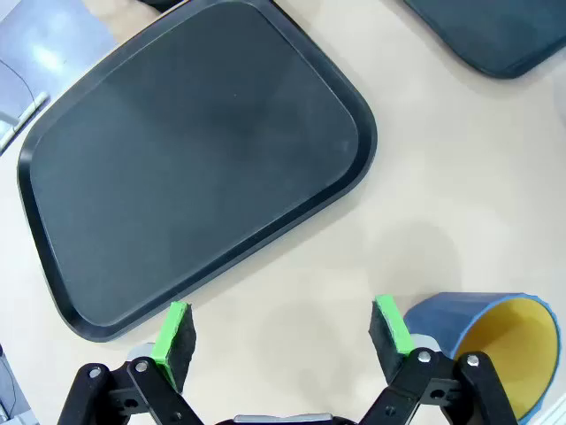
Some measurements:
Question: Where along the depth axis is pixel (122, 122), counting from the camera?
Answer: Its depth is about 28 cm.

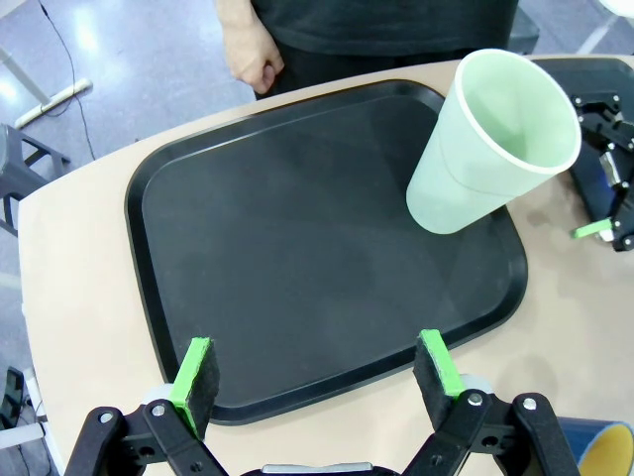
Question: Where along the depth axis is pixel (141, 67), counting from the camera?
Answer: Its depth is about 138 cm.

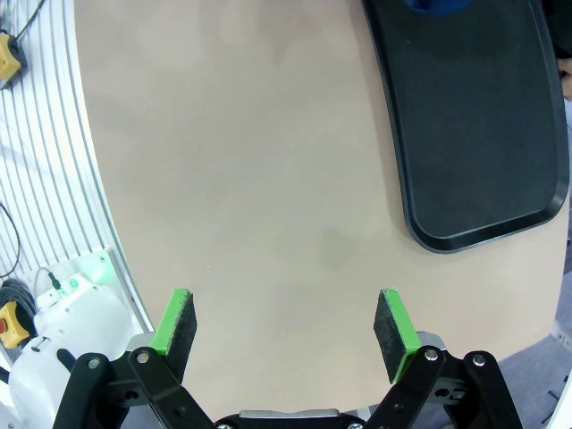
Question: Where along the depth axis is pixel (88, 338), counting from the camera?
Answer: Its depth is about 40 cm.

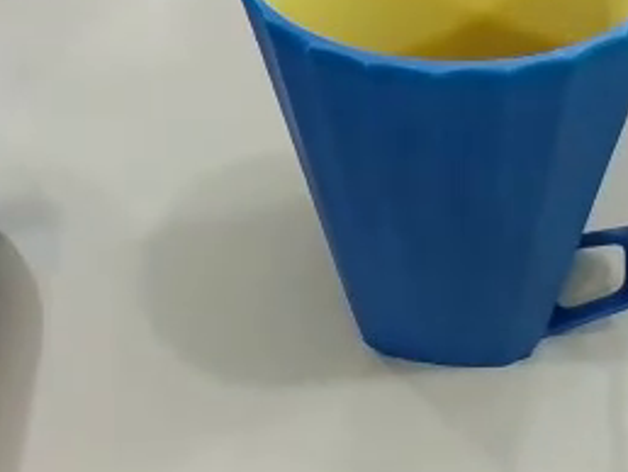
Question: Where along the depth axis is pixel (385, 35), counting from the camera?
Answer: Its depth is about 20 cm.

